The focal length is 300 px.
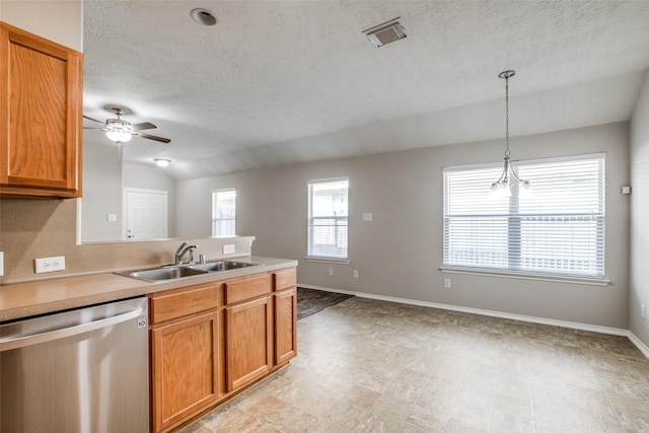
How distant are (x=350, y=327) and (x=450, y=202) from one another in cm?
244

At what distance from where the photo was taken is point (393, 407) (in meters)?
2.19

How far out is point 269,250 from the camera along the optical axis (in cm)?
666

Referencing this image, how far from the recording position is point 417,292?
191 inches

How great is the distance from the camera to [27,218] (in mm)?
1782

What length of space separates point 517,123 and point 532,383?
3113 mm

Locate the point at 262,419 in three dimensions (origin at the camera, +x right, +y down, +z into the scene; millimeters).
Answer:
(-425, 1383, 2049)

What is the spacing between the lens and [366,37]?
7.95 feet

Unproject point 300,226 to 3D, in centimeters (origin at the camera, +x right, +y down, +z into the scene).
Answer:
(-49, 21, 619)

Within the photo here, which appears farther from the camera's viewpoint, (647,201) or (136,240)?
(647,201)

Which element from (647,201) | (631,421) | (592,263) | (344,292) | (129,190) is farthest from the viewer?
(129,190)

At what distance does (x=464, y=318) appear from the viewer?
13.6ft

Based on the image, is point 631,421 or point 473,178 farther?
point 473,178

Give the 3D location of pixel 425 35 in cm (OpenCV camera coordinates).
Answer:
(81, -145, 241)

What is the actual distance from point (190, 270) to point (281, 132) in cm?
342

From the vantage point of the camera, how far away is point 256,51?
2643 mm

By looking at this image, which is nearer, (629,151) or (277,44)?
(277,44)

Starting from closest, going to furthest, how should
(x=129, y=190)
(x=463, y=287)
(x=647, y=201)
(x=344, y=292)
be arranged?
(x=647, y=201)
(x=463, y=287)
(x=344, y=292)
(x=129, y=190)

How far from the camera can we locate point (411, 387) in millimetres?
2445

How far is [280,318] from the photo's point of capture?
2627mm

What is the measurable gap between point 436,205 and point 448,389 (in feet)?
9.44

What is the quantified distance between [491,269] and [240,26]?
4248 mm

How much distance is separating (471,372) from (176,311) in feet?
8.22
